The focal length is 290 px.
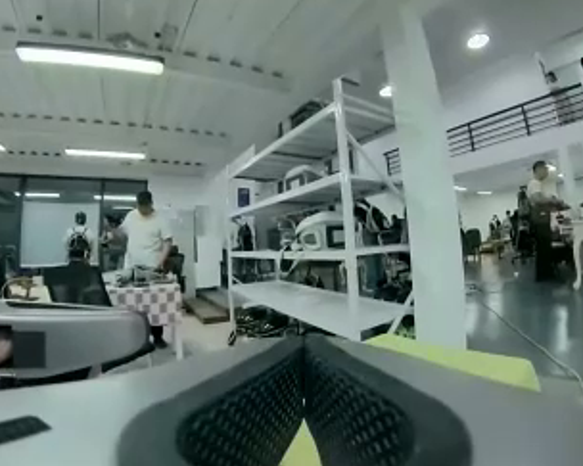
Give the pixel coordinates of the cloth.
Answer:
(459, 365)

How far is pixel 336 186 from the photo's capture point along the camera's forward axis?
1861 millimetres

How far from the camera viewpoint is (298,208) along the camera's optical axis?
273.4 centimetres

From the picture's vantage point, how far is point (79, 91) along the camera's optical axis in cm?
273.0

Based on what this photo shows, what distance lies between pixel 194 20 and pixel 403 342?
102.43 inches

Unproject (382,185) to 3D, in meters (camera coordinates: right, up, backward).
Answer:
(0.591, 0.304, -1.803)

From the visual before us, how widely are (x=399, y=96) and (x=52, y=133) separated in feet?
15.244

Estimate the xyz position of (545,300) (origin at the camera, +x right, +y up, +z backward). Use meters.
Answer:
(2.527, -0.758, -2.335)

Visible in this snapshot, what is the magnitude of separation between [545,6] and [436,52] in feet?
8.636

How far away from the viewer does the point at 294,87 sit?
2870 mm

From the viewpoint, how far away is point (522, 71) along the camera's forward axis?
4934 millimetres

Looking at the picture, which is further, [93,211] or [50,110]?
[93,211]

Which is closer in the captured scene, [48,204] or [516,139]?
[48,204]

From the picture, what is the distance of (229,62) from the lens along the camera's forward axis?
254.1 centimetres

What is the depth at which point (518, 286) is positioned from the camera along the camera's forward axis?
3.109 meters

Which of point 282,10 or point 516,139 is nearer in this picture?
point 282,10

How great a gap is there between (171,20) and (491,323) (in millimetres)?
3670

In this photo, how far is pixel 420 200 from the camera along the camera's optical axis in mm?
1579
